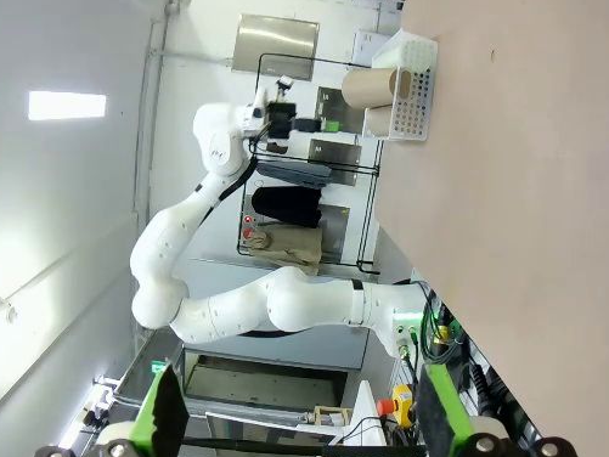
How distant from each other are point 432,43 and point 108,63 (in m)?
2.765

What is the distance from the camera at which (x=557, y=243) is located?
358mm

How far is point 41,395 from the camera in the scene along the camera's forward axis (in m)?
2.382

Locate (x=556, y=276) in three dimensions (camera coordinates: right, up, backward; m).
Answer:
(0.228, -0.042, -0.354)

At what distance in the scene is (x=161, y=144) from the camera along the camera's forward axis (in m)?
3.984

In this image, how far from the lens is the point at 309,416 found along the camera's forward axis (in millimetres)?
3363

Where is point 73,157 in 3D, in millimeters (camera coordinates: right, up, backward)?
(-1496, 473, -2581)

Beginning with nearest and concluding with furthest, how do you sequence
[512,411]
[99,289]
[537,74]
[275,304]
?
[537,74] < [512,411] < [275,304] < [99,289]

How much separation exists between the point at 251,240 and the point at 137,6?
2.271m

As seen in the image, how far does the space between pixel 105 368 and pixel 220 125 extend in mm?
3398

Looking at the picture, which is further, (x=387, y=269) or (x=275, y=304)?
(x=387, y=269)

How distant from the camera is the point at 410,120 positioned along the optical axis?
74.3cm

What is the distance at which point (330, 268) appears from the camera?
424.4cm

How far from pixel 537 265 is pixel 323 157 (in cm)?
373.5

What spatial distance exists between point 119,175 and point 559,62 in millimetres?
3567

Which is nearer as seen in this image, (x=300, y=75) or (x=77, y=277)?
(x=77, y=277)

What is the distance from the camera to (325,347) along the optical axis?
413.3cm

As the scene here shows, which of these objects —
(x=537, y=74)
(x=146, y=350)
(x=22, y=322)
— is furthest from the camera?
(x=146, y=350)

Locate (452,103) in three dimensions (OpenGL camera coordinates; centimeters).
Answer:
(23.7, 20.0, -66.1)

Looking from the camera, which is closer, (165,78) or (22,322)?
(22,322)

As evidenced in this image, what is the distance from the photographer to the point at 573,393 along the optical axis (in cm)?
29.6

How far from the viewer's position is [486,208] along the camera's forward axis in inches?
20.36

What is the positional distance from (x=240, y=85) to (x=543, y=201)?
3.758m
